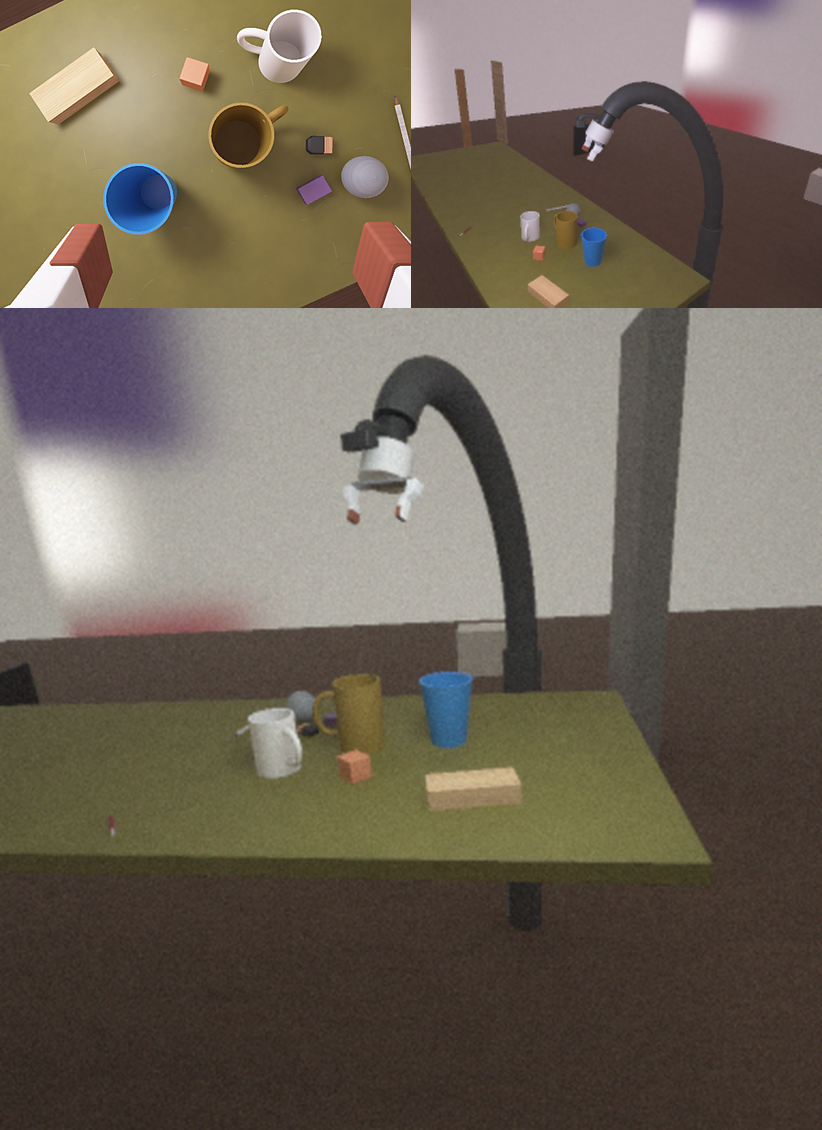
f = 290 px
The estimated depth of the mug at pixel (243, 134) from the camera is 43 centimeters.
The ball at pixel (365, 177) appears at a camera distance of 37 centimeters.
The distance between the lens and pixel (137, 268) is 43 centimeters.
